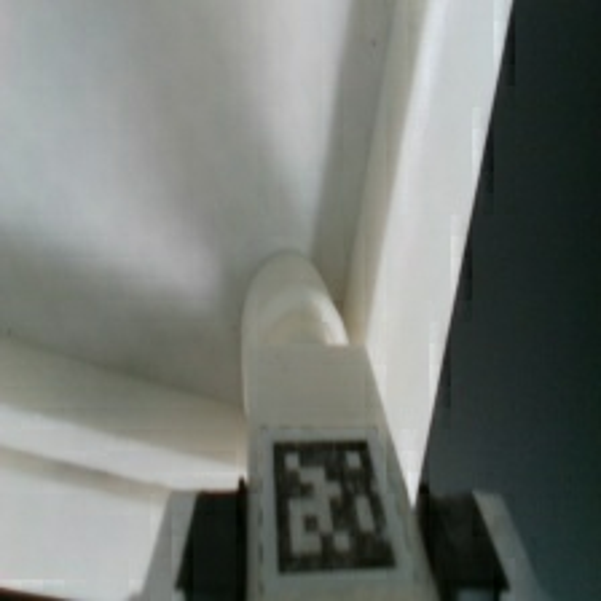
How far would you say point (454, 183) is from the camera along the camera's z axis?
0.420 feet

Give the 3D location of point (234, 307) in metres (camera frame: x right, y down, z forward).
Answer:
(-0.024, 0.002, 0.147)

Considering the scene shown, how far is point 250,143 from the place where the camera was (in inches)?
5.54

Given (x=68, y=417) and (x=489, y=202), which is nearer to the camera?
(x=68, y=417)

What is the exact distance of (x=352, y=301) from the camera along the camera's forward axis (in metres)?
0.144

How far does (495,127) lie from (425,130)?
2.00 inches

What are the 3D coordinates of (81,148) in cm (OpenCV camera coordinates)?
(-6.8, -2.5, 13.0)

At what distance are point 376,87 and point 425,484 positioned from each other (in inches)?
3.60

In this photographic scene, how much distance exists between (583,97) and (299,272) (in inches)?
4.73

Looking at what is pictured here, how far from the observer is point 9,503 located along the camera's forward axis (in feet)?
0.375

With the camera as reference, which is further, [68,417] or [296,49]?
[296,49]

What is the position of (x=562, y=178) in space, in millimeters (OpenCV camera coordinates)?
(102, -26, 168)

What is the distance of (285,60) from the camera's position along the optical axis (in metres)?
0.139

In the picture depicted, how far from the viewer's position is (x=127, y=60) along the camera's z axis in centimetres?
13.0

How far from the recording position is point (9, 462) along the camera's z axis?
11.3cm

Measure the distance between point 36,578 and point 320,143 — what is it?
0.372 feet

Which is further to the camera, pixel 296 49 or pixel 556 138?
pixel 556 138

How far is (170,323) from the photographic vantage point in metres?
0.143

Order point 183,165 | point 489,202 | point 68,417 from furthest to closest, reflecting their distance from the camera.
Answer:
point 489,202
point 183,165
point 68,417

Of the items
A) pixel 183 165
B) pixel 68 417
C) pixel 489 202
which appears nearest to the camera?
pixel 68 417

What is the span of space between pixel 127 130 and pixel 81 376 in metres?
0.045

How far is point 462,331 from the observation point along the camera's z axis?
0.557 feet

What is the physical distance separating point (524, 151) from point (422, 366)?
0.231ft
